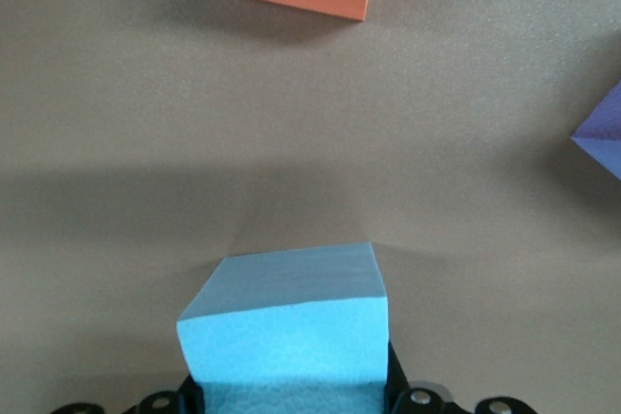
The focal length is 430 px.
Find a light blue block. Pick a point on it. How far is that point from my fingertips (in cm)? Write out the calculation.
Where the fingertips would meet: pixel (301, 358), depth ~ 16.4 cm
Light blue block: pixel (284, 332), depth ~ 11.8 cm
Forward = object depth - fingertip depth = 11.8 - 16.4 = -4.6 cm
Right of the fingertips ~ -0.2 cm
Down from the fingertips ~ -2.4 cm
Total distance = sqrt(forward**2 + right**2 + down**2) = sqrt((-4.6)**2 + (-0.2)**2 + (-2.4)**2) = 5.2 cm
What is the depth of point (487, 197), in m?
0.169
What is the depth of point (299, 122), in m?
0.167
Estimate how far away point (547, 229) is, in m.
0.171
